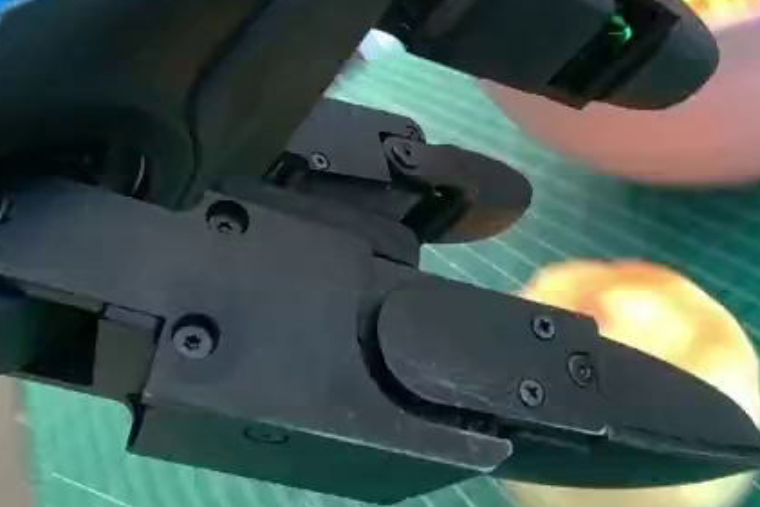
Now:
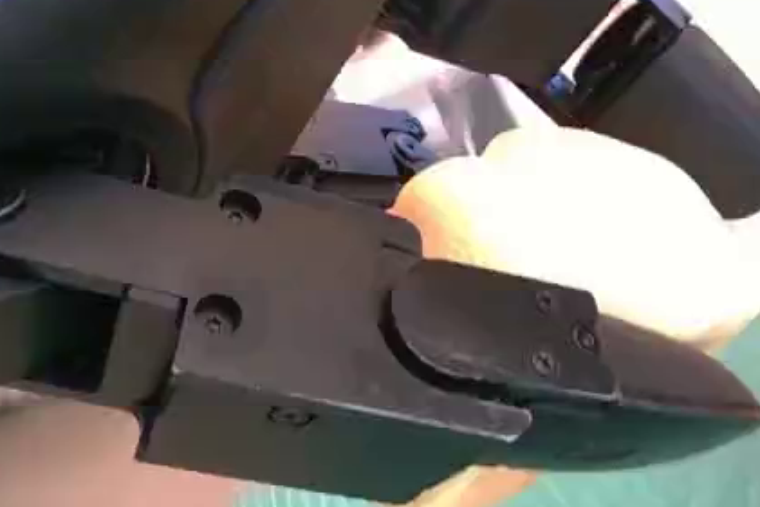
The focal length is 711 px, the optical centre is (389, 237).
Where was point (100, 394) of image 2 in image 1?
on the gripper
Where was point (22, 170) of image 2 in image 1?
on the gripper
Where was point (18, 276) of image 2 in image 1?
on the gripper
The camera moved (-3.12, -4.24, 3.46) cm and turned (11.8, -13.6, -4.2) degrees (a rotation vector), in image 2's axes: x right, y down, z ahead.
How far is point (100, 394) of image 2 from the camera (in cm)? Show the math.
In image 1: it moves with the camera, so can't triangulate
Depth ~ 7.2 cm
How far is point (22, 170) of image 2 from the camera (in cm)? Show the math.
In image 1: it moves with the camera, so can't triangulate
Depth ~ 6.3 cm
